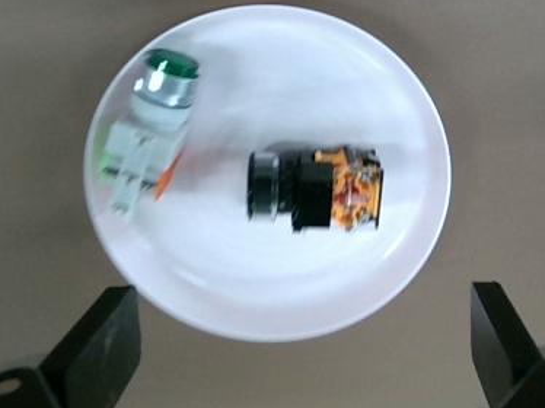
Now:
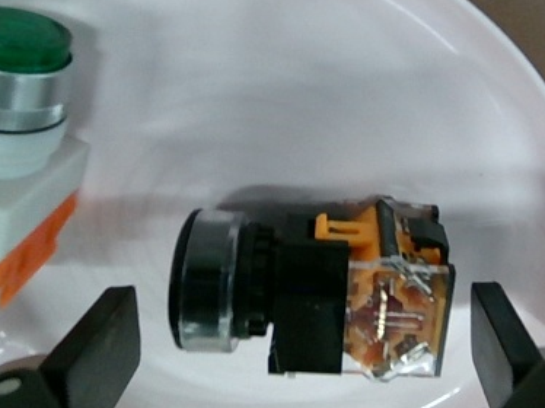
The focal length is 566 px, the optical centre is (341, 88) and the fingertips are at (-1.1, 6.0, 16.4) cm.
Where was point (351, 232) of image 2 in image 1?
[333, 158]
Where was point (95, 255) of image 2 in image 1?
[187, 186]
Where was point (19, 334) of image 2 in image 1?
[146, 231]
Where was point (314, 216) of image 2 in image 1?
[313, 152]
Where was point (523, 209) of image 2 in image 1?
[416, 146]
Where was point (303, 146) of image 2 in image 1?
[307, 118]
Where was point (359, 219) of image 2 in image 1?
[336, 153]
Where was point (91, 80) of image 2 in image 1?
[197, 86]
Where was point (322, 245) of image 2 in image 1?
[318, 164]
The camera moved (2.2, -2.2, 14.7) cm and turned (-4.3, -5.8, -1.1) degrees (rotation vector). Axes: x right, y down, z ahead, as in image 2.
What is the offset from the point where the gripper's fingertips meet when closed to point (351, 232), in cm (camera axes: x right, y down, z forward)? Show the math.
In image 1: (333, 158)
Lens distortion: small
Corrected for the turn = (333, 158) rotated by (4.3, 5.8, 1.1) degrees = (389, 116)
Parallax in y = 116 - 232 = -116 px
Pixels from centre = 116 - 88 = 28 px
Depth = (focal length * move down - pixels from centre * move ahead) / parallax = (566 * (-2.2) - 28 * 14.7) / (-116) = (-1245.2 - 411.6) / (-116) = -1656.8 / (-116) = 14.3 cm
Right of the camera = (x - centre x) * depth / focal length = (351 - 341) * 14.3 / 566 = 0.3 cm
Down from the camera = (y - centre y) * depth / focal length = (232 - 88) * 14.3 / 566 = 3.6 cm
From the fingertips = (right, down, depth) - fingertips = (0.3, 3.6, 14.3) - (-1.1, 6.0, 16.4) = (1.4, -2.4, -2.1) cm
If I closed now, would that point be between the fingertips? no
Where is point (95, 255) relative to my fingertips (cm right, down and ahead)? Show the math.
In image 1: (187, 186)
Lens distortion: small
Corrected for the turn = (187, 186) rotated by (4.3, 5.8, 1.1) degrees = (247, 139)
Parallax in x = 247 - 95 = 152 px
Pixels from centre = 247 - 341 = -94 px
Depth = (focal length * move right - pixels from centre * move ahead) / parallax = (566 * 2.2 - (-94) * 14.7) / 152 = (1245.2 - (-1381.8)) / 152 = 2627 / 152 = 17.3 cm
Right of the camera = (x - centre x) * depth / focal length = (95 - 341) * 17.3 / 566 = -7.5 cm
Down from the camera = (y - centre y) * depth / focal length = (255 - 88) * 17.3 / 566 = 5.1 cm
From the fingertips = (right, down, depth) - fingertips = (-7.5, 5.1, 17.3) - (-1.1, 6.0, 16.4) = (-6.4, -0.9, 0.9) cm
If I closed now, would that point be between the fingertips? no
